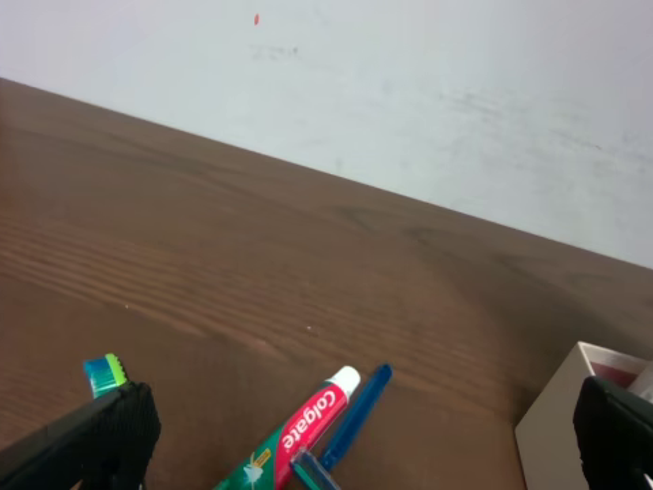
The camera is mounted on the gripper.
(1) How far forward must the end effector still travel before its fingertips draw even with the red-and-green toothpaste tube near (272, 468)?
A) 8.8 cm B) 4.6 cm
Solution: A) 8.8 cm
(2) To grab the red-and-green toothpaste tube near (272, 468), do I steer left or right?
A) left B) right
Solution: A) left
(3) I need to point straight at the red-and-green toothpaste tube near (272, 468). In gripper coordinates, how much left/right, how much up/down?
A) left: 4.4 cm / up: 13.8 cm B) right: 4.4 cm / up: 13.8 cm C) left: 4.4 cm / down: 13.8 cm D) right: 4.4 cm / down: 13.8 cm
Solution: C) left: 4.4 cm / down: 13.8 cm
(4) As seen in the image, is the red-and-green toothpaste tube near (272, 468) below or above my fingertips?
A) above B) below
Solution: B) below
